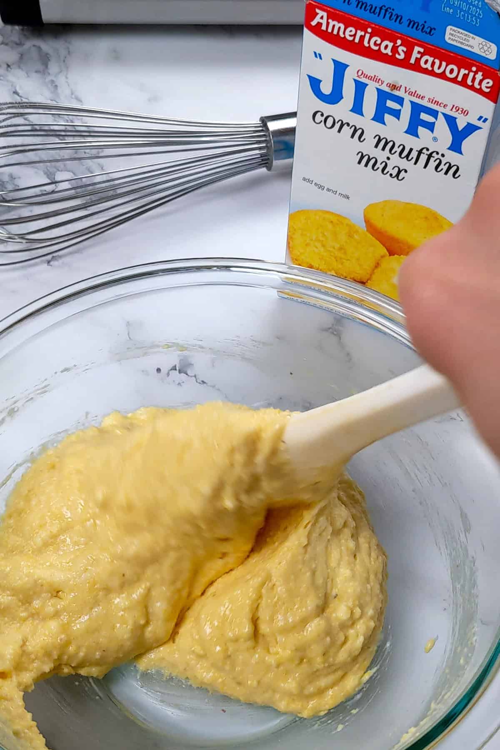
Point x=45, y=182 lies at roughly 473mm from the camera.
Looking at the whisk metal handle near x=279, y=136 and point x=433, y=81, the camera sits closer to point x=433, y=81.
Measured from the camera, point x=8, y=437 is 390mm away.
